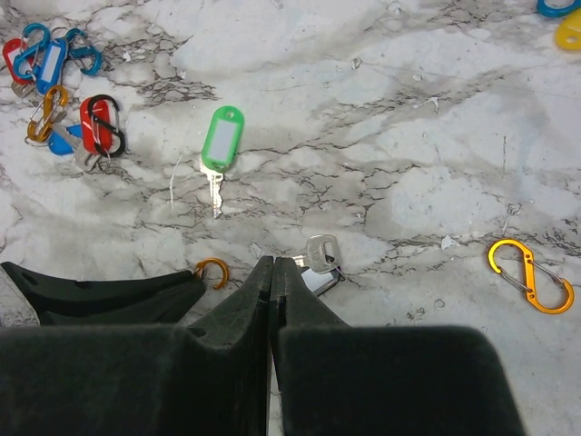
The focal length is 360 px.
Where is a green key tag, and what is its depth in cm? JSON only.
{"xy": [224, 132], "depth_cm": 25.4}
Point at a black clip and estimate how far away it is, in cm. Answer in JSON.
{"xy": [113, 129], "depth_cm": 27.5}
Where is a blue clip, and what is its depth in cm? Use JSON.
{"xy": [87, 50], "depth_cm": 28.8}
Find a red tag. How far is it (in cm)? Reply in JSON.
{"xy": [100, 109], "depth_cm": 28.2}
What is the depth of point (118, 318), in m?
0.17
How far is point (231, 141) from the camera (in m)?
0.25
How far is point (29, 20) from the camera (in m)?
0.31
